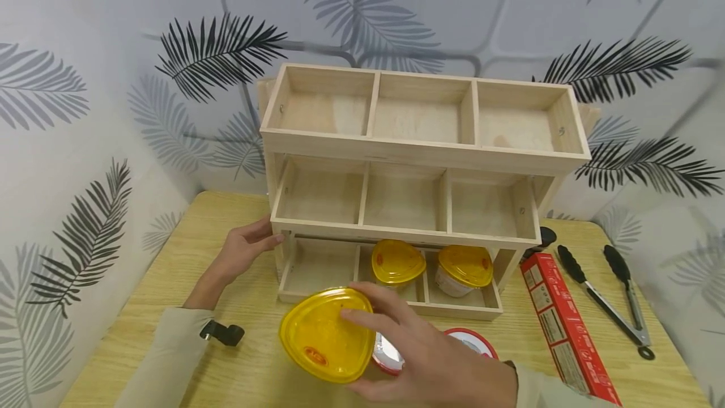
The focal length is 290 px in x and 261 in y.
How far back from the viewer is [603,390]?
41.8cm

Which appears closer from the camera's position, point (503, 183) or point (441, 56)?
point (441, 56)

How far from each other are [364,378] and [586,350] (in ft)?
1.284

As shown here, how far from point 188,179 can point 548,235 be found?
0.792 metres

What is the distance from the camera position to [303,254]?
0.632 m

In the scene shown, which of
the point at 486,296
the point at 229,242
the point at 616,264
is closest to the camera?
the point at 229,242

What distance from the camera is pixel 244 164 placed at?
646mm

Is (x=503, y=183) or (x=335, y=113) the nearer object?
(x=335, y=113)

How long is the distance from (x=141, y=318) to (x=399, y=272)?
46.5cm

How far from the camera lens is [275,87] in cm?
37.4

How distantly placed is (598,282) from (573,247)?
0.293 ft

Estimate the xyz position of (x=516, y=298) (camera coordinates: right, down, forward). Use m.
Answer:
(0.302, 0.203, 0.569)

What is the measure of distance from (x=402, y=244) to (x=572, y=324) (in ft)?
1.020

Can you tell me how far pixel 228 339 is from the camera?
17.71 inches

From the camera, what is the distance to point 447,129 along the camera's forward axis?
1.363ft

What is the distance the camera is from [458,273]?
1.627ft

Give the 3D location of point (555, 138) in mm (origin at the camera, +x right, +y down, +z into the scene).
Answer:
(265, -101, 400)

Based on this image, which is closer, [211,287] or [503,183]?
[211,287]

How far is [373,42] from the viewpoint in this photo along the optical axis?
0.425 meters

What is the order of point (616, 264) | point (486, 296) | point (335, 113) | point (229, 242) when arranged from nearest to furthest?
point (335, 113)
point (229, 242)
point (486, 296)
point (616, 264)

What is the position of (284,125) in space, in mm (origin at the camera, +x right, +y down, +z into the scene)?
(-108, -124, 412)

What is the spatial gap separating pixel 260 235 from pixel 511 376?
415 millimetres

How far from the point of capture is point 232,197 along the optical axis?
2.415 ft
